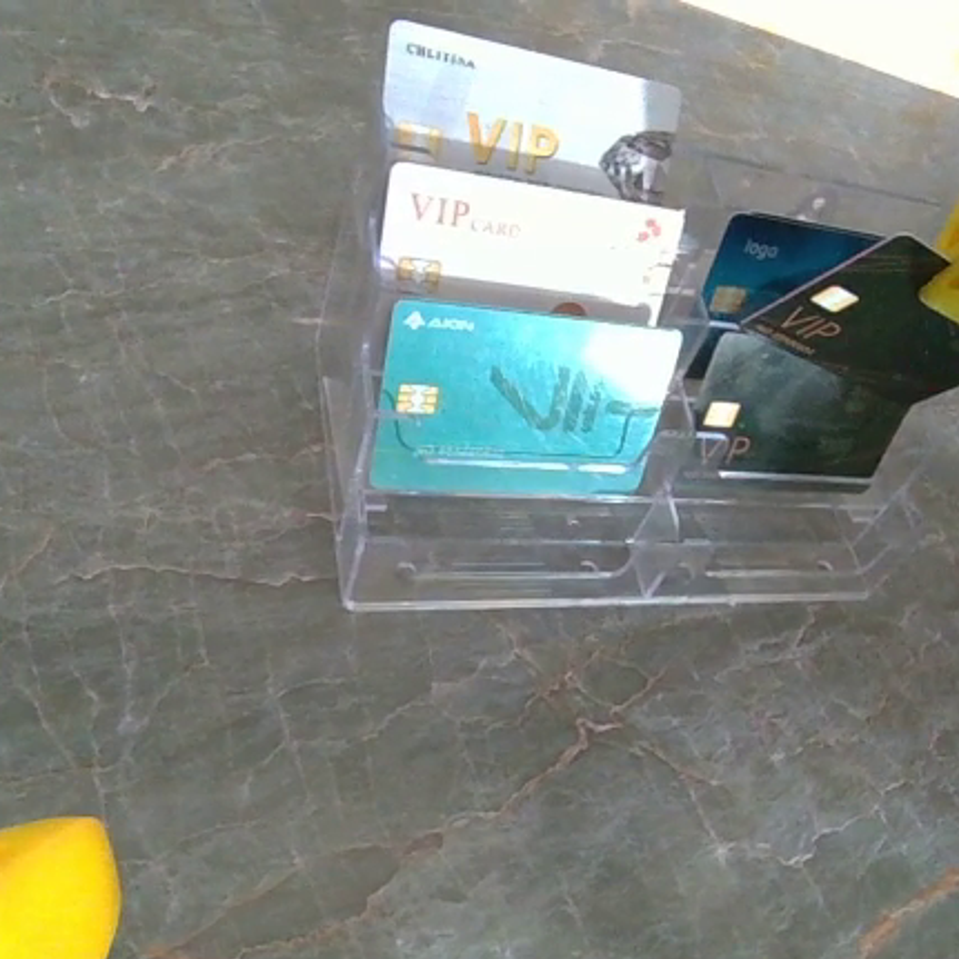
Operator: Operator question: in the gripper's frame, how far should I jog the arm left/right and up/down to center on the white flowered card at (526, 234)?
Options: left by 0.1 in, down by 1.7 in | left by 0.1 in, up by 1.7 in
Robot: left by 0.1 in, up by 1.7 in
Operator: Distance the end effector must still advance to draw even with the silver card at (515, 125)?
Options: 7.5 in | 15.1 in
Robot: 7.5 in
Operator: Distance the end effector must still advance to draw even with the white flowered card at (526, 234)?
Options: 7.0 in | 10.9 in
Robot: 7.0 in
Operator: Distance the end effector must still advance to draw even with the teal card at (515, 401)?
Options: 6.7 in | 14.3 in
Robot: 6.7 in
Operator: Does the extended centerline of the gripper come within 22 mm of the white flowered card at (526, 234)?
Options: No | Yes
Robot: No
